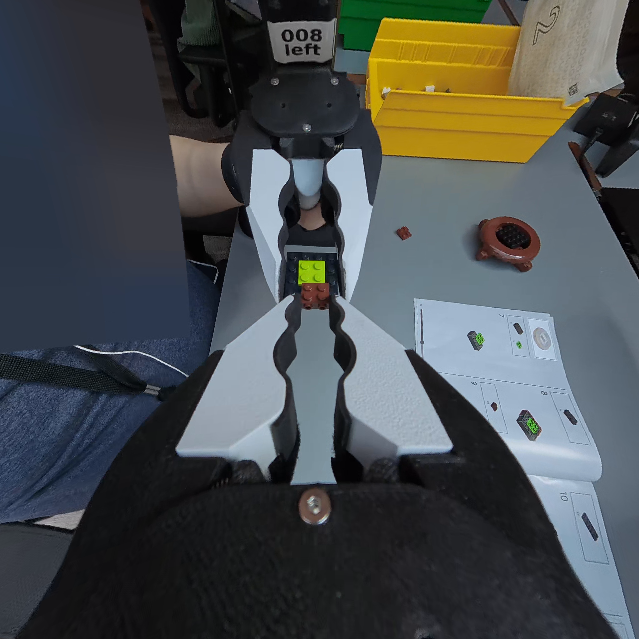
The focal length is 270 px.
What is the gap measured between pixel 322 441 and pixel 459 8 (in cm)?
80.7

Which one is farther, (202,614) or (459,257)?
(459,257)

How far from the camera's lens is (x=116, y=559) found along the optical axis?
0.044m

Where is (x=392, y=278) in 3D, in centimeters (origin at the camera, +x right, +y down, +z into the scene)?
(10.1, -5.7, 36.9)

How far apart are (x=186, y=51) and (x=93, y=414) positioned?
3.791ft

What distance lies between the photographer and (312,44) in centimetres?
16.4

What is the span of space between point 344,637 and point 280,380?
0.054 m

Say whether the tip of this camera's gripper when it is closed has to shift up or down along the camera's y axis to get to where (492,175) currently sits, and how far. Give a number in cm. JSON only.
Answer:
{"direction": "up", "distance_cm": 23.2}

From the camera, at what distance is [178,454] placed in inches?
2.49

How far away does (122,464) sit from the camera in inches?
2.39

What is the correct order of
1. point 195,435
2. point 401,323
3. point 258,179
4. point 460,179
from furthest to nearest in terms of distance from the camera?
point 460,179 → point 401,323 → point 258,179 → point 195,435

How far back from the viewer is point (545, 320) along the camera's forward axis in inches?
13.70

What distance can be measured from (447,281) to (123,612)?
0.400 meters

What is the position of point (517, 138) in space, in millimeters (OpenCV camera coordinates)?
(315, -288, 427)

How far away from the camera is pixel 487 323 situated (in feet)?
1.130

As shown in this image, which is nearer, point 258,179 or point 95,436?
point 258,179

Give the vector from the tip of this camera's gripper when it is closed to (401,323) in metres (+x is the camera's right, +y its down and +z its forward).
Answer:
(0.106, 0.018, 0.189)

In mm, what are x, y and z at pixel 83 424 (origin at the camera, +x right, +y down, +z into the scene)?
(-198, 88, 224)

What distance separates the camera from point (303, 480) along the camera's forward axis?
0.883ft

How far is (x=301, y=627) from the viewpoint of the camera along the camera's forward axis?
0.038 m

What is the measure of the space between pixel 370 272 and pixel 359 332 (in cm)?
28.3

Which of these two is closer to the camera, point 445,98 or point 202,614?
point 202,614

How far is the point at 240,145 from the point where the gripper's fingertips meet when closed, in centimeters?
11.3

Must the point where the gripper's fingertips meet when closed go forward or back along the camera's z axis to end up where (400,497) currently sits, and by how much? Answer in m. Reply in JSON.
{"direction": "back", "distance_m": 0.102}

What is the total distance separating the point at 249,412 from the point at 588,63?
564mm

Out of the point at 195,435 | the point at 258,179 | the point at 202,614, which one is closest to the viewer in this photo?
the point at 202,614

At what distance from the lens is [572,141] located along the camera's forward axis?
49.6cm
